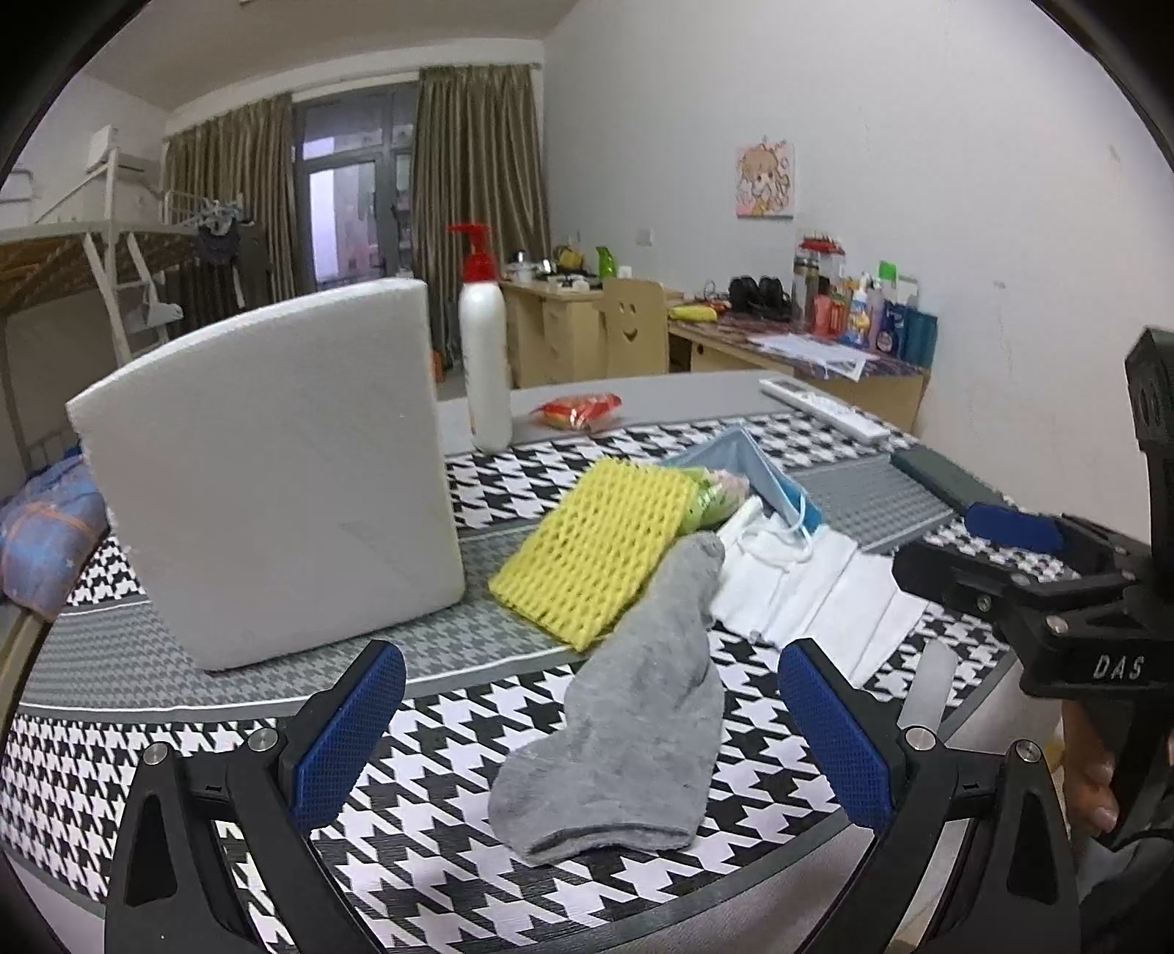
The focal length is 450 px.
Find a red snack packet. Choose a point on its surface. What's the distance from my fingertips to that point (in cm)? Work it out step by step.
Where the fingertips would meet: pixel (590, 629), depth ≈ 13.1 cm
Red snack packet: pixel (577, 412), depth ≈ 41.9 cm
Forward = object depth - fingertip depth = 41.9 - 13.1 = 28.8 cm
Right of the fingertips ≈ -1.3 cm
Down from the fingertips ≈ -12.8 cm
Straight-line distance = √(forward² + right² + down²) = √(28.8² + (-1.3)² + (-12.8)²) = 31.5 cm
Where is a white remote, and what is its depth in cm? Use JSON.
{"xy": [792, 392], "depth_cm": 50.5}
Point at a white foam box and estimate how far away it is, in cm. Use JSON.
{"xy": [266, 461], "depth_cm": 14.5}
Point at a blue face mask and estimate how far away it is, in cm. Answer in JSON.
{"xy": [735, 452], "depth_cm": 31.7}
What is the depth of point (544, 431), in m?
0.426
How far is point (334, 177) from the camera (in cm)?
250.2
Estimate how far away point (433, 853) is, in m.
0.120
